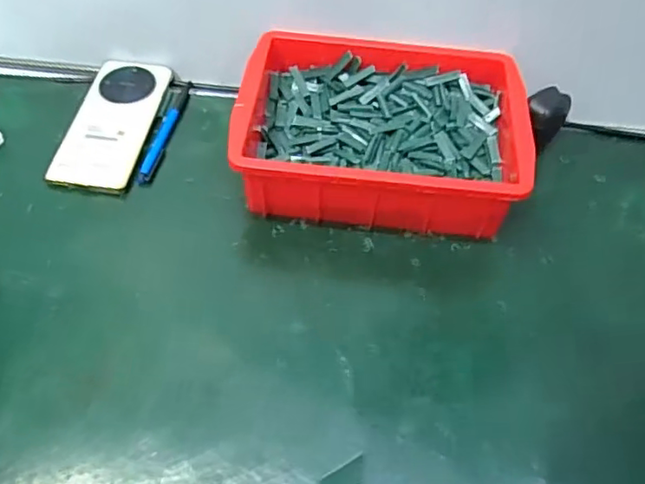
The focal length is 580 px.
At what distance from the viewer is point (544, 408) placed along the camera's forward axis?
0.420 metres

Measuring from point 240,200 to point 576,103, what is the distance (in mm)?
681

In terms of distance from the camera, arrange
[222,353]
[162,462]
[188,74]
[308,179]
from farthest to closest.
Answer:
1. [188,74]
2. [308,179]
3. [222,353]
4. [162,462]

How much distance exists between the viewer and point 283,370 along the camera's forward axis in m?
0.432

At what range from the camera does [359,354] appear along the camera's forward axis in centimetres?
44.2

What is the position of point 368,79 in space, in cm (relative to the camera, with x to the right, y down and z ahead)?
(4.4, -15.8, 56.2)

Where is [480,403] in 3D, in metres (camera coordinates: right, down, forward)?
(0.117, 0.120, 0.428)

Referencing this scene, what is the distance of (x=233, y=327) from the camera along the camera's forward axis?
448 mm

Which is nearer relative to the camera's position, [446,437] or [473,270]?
[446,437]

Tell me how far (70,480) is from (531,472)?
0.307 metres

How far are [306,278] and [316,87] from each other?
0.202 meters

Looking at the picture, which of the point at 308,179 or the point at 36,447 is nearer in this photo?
the point at 36,447

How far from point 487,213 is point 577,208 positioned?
0.121 meters

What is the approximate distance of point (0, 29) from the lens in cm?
59.5

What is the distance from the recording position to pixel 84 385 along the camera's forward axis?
419 millimetres

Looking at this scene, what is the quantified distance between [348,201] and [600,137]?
0.290m

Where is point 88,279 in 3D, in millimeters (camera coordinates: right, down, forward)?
(-188, 30, 466)

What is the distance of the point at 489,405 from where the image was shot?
42.7cm

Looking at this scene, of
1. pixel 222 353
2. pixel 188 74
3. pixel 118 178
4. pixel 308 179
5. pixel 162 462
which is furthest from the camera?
pixel 188 74

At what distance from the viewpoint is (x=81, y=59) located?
62.1 cm

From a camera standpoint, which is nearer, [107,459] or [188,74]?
[107,459]

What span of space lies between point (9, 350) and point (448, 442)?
32.7cm

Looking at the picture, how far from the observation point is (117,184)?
52.8 cm
